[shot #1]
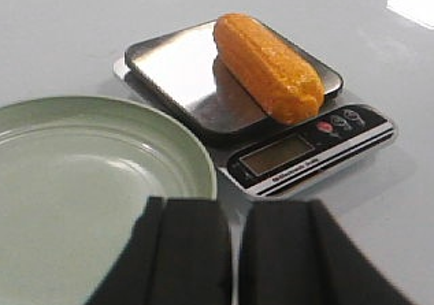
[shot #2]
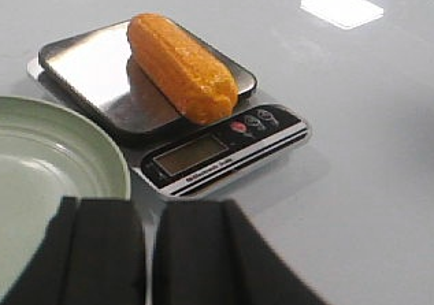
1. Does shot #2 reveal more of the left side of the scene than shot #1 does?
No
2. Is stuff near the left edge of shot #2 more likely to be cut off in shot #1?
No
